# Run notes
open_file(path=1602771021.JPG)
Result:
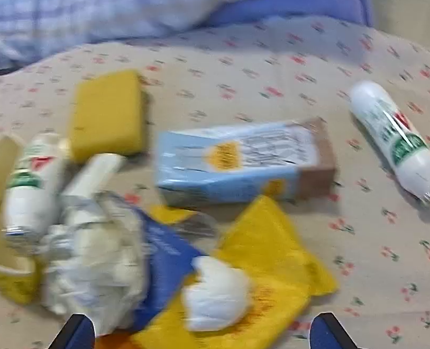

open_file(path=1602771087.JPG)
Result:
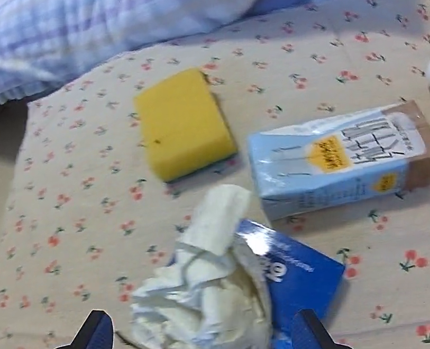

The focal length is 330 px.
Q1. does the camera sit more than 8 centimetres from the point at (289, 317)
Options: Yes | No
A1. Yes

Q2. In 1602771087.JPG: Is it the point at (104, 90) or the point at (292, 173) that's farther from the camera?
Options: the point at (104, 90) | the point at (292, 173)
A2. the point at (104, 90)

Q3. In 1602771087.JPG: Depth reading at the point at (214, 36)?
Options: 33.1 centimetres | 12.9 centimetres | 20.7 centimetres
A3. 33.1 centimetres

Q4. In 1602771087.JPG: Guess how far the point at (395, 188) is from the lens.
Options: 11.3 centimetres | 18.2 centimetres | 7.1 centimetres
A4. 18.2 centimetres

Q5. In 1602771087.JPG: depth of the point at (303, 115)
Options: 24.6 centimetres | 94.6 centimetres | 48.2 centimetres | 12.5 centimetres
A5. 24.6 centimetres

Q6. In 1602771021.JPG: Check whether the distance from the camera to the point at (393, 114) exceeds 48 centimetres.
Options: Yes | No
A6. No

